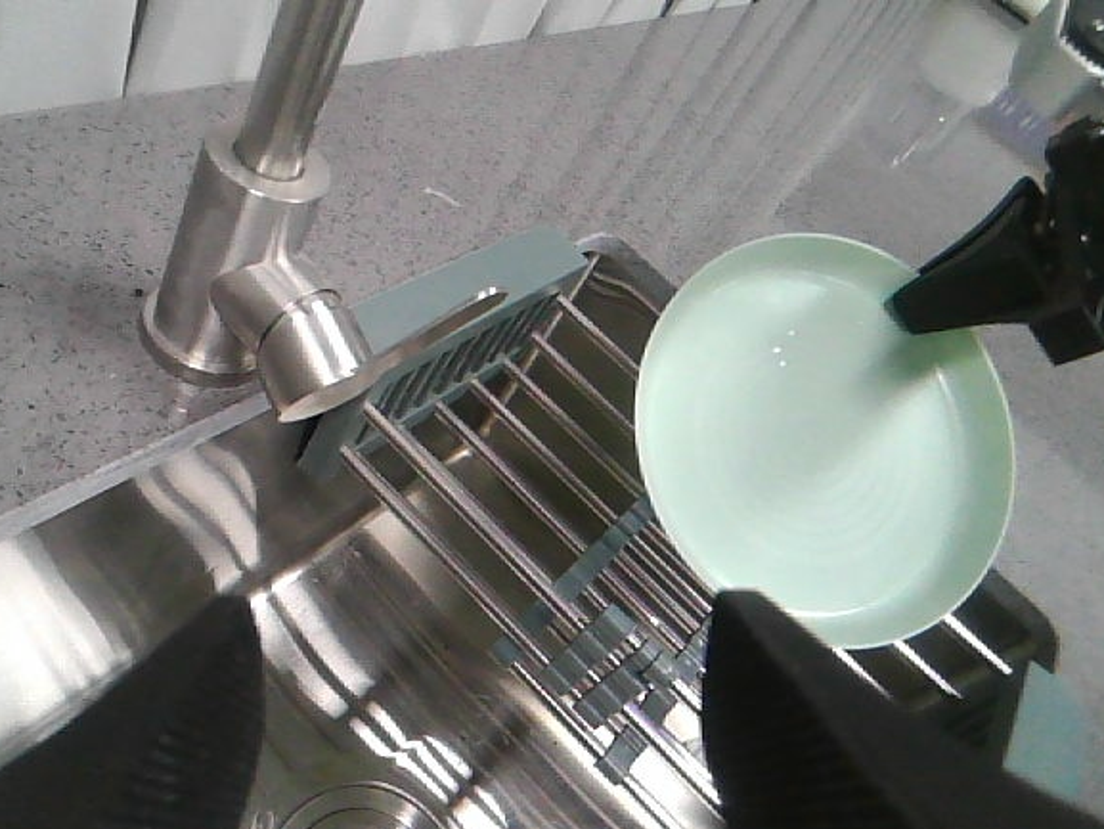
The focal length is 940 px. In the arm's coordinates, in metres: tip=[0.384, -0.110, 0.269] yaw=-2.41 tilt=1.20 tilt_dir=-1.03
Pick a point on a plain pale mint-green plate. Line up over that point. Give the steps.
Plain pale mint-green plate: at (827, 448)
Going straight down, the gripper lands: below the image
Offset right in the image ≈ 0.238 m
Offset up in the image ≈ 0.231 m
Image right, in the arm's axes = (cos(yaw), sin(yaw)) = (cos(-2.41), sin(-2.41)) = (-0.744, -0.668)
Image up, in the arm's axes = (-sin(yaw), cos(yaw)) = (0.668, -0.744)
Move = offset right × image right + offset up × image up = 0.238 × (-0.744, -0.668) + 0.231 × (0.668, -0.744) = (-0.023, -0.331) m
New position = tip + move = (0.384, -0.110) + (-0.023, -0.331) = (0.361, -0.441) m
Distance to move = √((-0.023)² + (-0.331)²) = 0.332 m
Lined up to begin with (within 0.02 m)? 0.332 ≥ 0.02, so no
